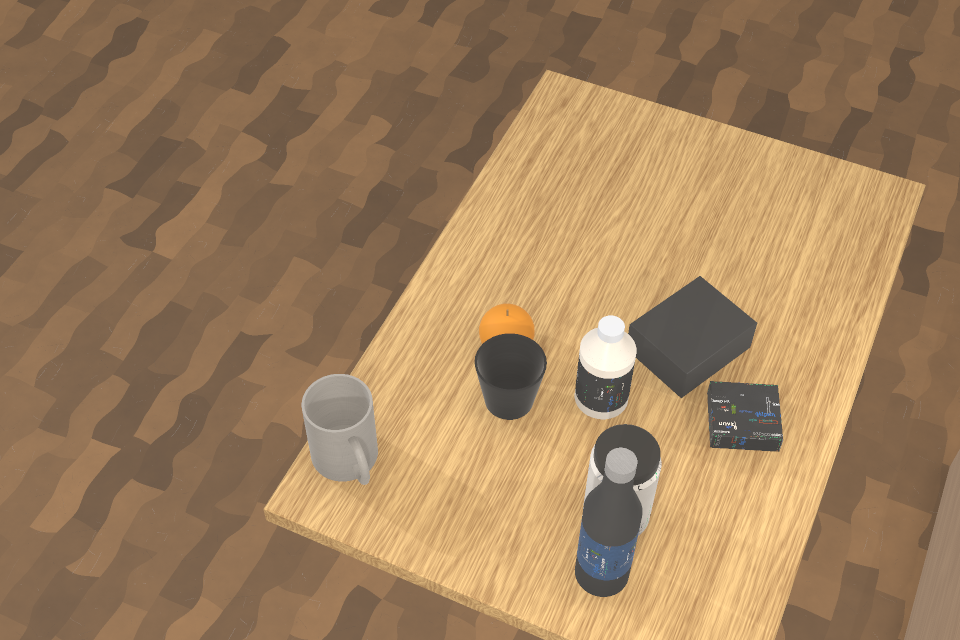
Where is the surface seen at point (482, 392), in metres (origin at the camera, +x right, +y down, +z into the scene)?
(0.003, 0.086, 1.490)

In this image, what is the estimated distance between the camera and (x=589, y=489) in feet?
4.468

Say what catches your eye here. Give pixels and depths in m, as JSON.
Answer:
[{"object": "bottle", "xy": [605, 369], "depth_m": 1.429}]

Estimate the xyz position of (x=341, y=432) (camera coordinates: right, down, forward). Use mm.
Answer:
(-151, 123, 1371)

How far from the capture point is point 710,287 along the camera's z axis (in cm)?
156.8

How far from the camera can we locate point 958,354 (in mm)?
2342

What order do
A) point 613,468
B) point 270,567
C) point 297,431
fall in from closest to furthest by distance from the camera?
point 613,468
point 270,567
point 297,431

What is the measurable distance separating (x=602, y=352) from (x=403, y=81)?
1525mm

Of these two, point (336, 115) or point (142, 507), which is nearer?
point (142, 507)

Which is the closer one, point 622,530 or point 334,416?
point 622,530

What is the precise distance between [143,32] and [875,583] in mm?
1991

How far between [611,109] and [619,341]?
0.539m

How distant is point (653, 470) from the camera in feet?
4.290

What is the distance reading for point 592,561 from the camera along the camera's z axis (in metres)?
1.310

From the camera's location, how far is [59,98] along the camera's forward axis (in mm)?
2763

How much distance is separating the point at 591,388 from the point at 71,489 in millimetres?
1099

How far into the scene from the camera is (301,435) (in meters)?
2.223

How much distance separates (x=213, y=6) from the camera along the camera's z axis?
9.726 ft
